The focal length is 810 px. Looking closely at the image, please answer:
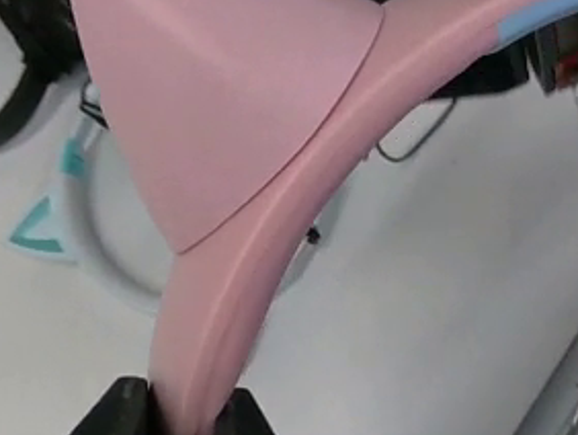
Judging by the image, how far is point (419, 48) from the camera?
11.3cm

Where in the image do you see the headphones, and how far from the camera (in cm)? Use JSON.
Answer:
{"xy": [216, 76], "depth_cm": 11.1}

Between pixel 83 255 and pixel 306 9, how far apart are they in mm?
398

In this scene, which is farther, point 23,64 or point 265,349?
point 23,64

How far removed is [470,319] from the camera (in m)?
0.499

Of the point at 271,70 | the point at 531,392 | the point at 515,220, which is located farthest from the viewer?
the point at 515,220

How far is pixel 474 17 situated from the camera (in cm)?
11.5

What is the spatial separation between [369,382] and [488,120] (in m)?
0.190

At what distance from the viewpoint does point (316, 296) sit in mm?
505

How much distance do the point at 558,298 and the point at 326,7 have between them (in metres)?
0.423

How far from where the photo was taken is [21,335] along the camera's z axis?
1.639 feet

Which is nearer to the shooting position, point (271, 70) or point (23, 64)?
point (271, 70)

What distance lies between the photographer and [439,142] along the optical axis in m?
0.540

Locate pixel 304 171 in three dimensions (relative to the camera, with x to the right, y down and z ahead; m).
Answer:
(0.002, -0.006, 0.110)

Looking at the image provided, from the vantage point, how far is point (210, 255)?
11.8cm

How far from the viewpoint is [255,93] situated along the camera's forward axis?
0.111m

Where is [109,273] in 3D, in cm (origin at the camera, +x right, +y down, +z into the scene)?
(-11.1, 3.5, 49.0)

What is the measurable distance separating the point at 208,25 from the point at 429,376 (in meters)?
0.405
